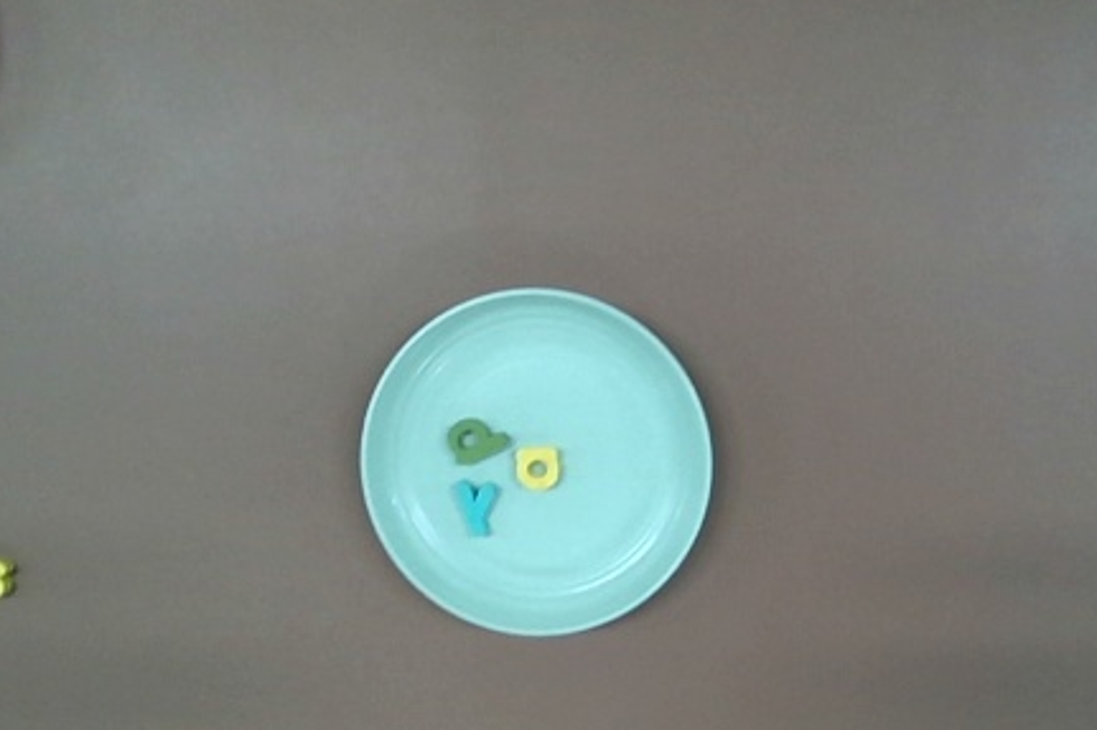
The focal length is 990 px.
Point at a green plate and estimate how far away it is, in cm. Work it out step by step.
Pixel: (607, 563)
Opposite edges: (377, 383), (694, 541)
Apparent size = √((694 − 377)² + (541 − 383)²) = 354 px
Physical size ≈ 20.1 cm
Distance from the camera = focal length × physical size ÷ apparent size = 990 × 20.1 ÷ 354 = 56.2 cm
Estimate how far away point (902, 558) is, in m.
0.588
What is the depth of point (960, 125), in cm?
54.8
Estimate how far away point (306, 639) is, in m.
0.606
